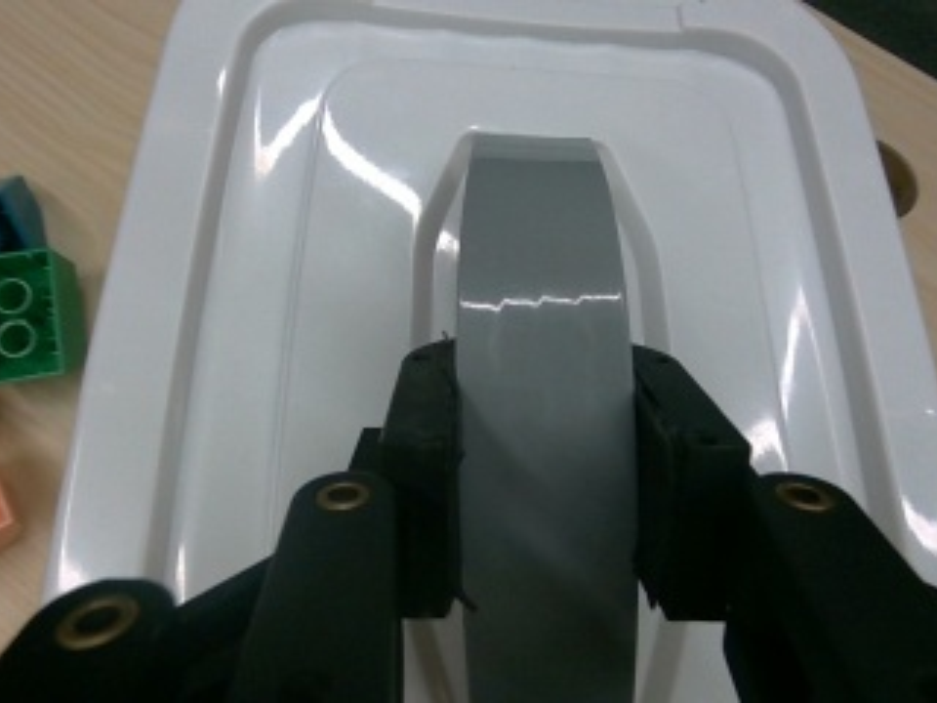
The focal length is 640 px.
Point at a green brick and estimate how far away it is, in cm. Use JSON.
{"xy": [24, 344], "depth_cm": 23.2}
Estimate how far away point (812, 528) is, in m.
0.067
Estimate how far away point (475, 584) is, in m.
0.090
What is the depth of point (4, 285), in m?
0.230
